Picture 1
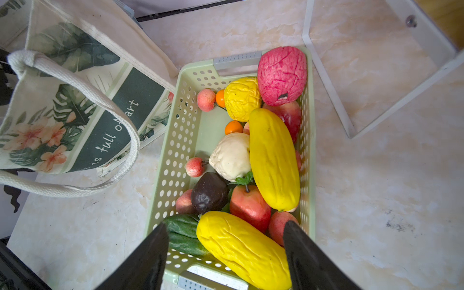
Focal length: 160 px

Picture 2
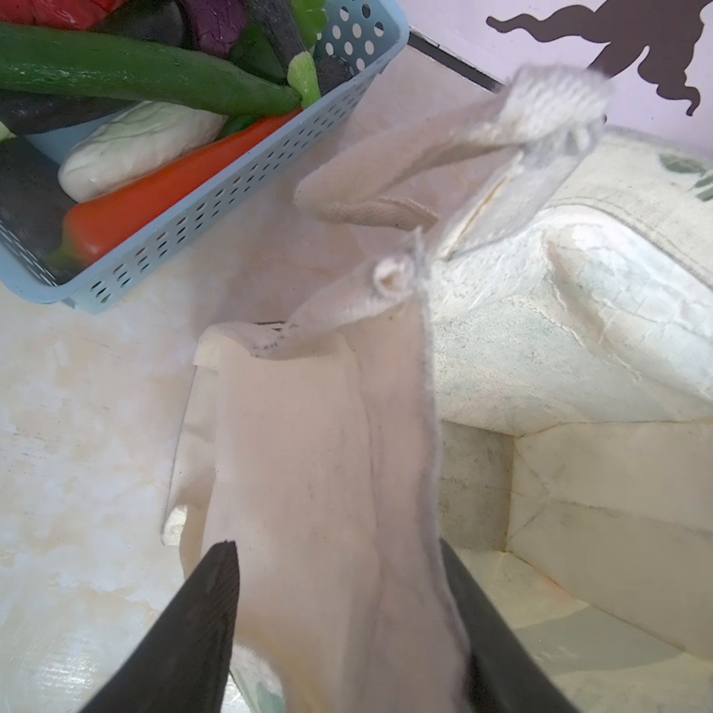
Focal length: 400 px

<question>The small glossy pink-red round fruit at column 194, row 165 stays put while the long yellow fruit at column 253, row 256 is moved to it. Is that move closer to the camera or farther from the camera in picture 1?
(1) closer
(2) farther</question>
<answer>(2)</answer>
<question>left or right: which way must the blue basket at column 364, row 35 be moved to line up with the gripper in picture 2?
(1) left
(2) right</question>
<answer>(1)</answer>
